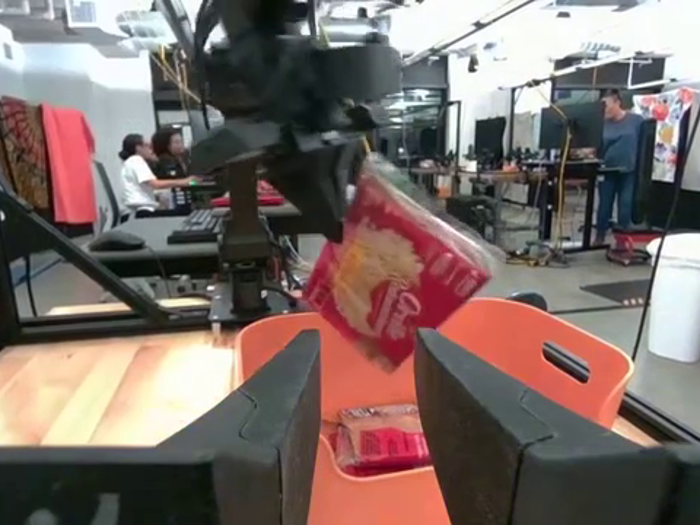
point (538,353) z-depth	0.42 m
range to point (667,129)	4.11 m
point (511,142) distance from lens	4.81 m
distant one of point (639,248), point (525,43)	Point (525,43)
